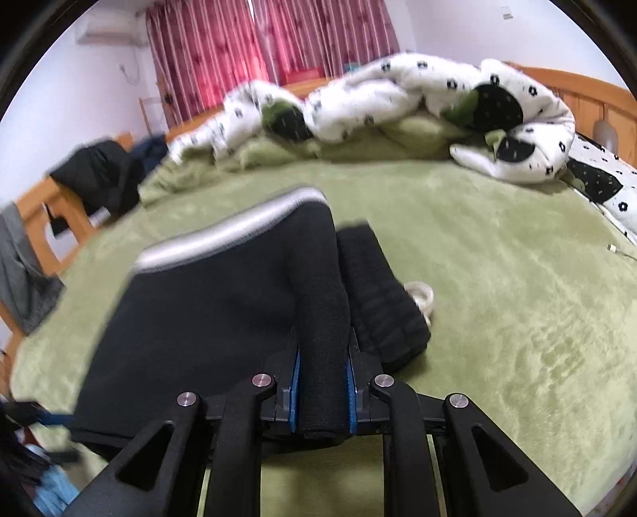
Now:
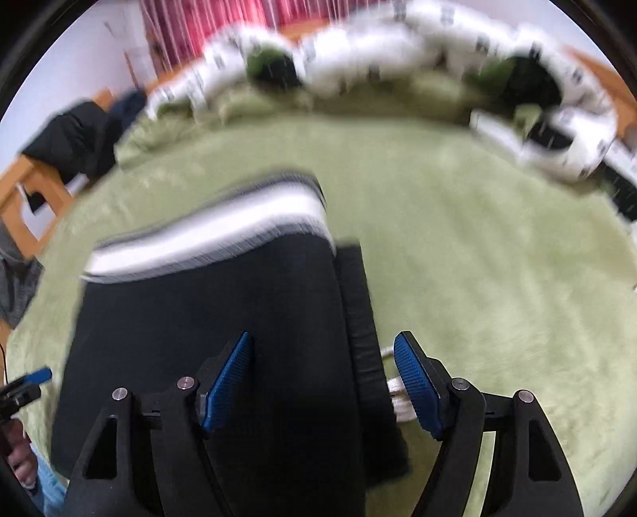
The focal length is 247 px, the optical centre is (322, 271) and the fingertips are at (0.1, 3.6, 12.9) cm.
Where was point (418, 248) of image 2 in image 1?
[413, 238]
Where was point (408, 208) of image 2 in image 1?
[404, 216]
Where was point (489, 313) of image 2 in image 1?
[473, 271]
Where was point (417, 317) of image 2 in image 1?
[418, 276]
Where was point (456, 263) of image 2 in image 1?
[443, 244]
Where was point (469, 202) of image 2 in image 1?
[452, 207]
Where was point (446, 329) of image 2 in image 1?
[441, 281]
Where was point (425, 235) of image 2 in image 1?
[418, 230]
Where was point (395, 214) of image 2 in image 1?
[393, 220]
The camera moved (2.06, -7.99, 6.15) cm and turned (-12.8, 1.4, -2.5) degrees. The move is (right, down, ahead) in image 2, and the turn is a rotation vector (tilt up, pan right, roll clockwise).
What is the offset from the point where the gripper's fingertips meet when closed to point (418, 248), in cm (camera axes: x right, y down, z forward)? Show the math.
Match in image 1: (413, 238)
Lens distortion: small
With the camera's turn undone = (413, 238) rotated by (12.8, -1.4, 2.5) degrees = (414, 184)
Shift in y = 184 - 248 = -64 px
Pixels from centre = 184 - 271 = -87 px
Depth = (focal length * move down - pixels from centre * move ahead) / shift = (247 * (-7.99) - (-87) * 6.15) / (-64) = (-1973.53 - (-535.05)) / (-64) = -1438.48 / (-64) = 22.5 cm
Right of the camera ~ 9.2 cm
Down from the camera ~ -2.2 cm
From the fingertips = (right, down, depth) - fingertips = (9.2, -2.2, 22.5) - (0.1, 3.6, 12.9) = (9.1, -5.8, 9.6) cm
If I closed now, would that point be between the fingertips? no
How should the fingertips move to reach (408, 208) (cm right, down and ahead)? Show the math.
Match in image 1: (404, 216)
Lens distortion: small
With the camera's turn undone = (404, 216) rotated by (12.8, -1.4, 2.5) degrees = (407, 159)
Shift in y = 159 - 208 = -49 px
Pixels from centre = 159 - 271 = -112 px
Depth = (focal length * move down - pixels from centre * move ahead) / shift = (247 * (-7.99) - (-112) * 6.15) / (-49) = (-1973.53 - (-688.8)) / (-49) = -1284.73 / (-49) = 26.2 cm
Right of the camera ~ 9.7 cm
Down from the camera ~ -7.1 cm
From the fingertips = (right, down, depth) - fingertips = (9.7, -7.1, 26.2) - (0.1, 3.6, 12.9) = (9.6, -10.7, 13.3) cm
If I closed now, would that point be between the fingertips? no
